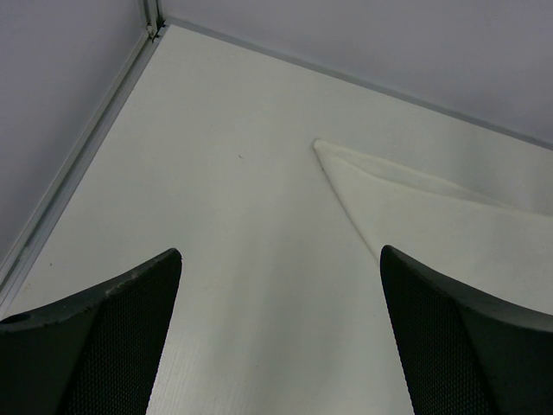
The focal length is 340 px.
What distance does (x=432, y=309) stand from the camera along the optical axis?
9.7 centimetres

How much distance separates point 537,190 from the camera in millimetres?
611

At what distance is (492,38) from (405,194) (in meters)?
0.28

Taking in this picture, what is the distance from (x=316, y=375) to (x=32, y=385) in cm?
40.6

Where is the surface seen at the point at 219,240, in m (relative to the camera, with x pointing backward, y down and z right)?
(-0.465, 0.044, -0.085)

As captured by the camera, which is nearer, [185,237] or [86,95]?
[185,237]

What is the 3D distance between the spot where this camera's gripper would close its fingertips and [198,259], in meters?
0.32

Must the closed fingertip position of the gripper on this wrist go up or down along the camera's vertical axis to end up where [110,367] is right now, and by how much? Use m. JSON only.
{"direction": "down", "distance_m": 0.023}

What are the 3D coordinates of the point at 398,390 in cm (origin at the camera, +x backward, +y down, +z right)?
(-42.9, 23.2, 15.0)

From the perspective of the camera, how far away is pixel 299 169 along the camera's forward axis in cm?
53.5

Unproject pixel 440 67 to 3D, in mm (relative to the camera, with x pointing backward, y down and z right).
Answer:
(-592, -249, 280)

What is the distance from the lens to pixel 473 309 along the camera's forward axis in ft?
0.26

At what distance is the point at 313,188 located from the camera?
525 millimetres

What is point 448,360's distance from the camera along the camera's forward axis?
3.44 inches

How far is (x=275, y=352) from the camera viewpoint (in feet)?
1.38

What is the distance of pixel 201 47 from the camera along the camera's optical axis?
1.979ft

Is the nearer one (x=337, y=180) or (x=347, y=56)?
(x=337, y=180)

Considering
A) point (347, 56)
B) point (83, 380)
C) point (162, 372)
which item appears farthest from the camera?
point (347, 56)

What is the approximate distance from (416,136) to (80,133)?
563mm

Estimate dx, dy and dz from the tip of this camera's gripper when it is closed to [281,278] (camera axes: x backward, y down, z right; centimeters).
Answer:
(-31.0, 7.6, 0.2)

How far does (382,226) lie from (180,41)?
473 millimetres

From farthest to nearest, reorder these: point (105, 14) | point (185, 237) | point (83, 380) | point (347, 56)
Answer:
1. point (347, 56)
2. point (105, 14)
3. point (185, 237)
4. point (83, 380)

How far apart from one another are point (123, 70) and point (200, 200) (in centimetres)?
29.3

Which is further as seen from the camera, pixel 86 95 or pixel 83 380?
pixel 86 95

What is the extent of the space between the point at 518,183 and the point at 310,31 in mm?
463

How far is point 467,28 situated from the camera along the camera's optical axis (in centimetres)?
52.4

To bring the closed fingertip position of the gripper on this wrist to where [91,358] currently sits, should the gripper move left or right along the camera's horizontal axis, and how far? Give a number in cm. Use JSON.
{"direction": "left", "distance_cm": 4.4}
